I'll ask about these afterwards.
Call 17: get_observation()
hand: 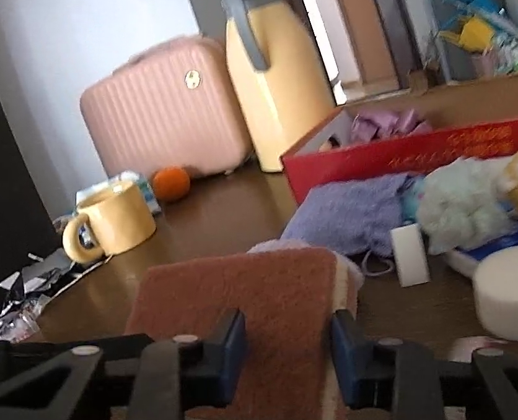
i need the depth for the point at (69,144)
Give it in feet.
11.8
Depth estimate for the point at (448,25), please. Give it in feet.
8.7
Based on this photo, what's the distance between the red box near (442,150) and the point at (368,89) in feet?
15.8
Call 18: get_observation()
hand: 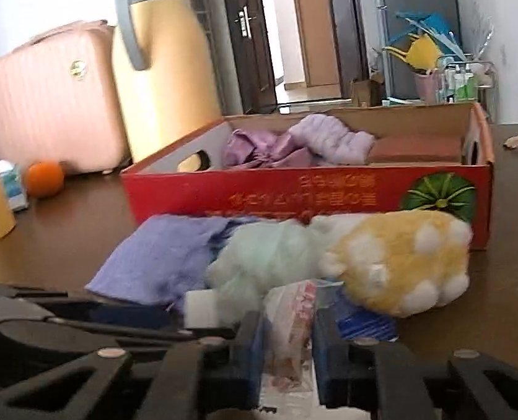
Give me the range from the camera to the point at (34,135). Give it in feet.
2.3
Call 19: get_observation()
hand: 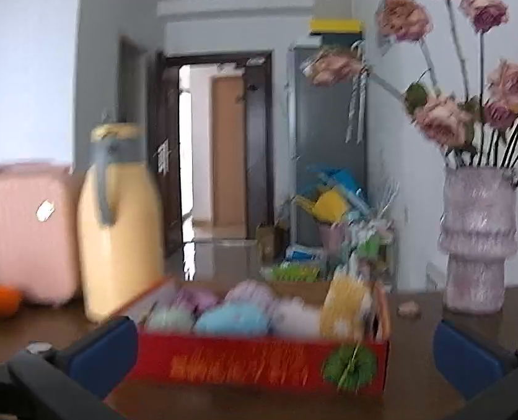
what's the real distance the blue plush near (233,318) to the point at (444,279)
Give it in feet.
3.7
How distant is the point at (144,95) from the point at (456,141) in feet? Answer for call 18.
1.3
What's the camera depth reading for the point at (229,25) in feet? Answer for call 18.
13.0
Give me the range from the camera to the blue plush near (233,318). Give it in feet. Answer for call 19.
1.8
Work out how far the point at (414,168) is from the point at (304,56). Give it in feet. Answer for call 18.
16.0
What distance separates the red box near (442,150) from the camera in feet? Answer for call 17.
1.3
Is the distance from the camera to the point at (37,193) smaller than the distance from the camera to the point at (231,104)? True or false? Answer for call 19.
true
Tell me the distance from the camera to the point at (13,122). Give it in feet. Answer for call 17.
12.2
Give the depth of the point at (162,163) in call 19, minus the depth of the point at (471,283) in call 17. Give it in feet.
13.8
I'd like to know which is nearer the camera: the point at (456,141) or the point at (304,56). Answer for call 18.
point at (456,141)
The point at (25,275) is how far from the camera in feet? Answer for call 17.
1.7
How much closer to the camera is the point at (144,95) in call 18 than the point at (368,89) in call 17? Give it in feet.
14.3
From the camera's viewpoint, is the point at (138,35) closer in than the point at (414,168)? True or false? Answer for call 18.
false
